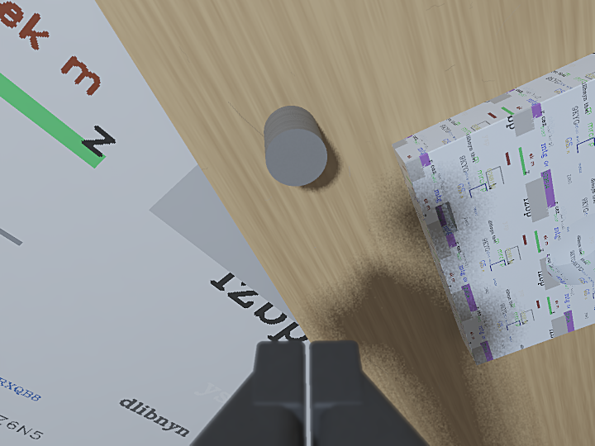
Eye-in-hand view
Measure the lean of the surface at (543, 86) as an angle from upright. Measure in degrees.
0
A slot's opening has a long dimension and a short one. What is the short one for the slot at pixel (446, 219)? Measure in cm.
0.8
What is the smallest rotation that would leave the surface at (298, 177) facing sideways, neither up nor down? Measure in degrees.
90
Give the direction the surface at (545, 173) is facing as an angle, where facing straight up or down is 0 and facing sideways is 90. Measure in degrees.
0
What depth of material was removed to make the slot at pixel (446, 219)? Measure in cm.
0.9
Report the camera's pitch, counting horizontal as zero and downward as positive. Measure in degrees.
58
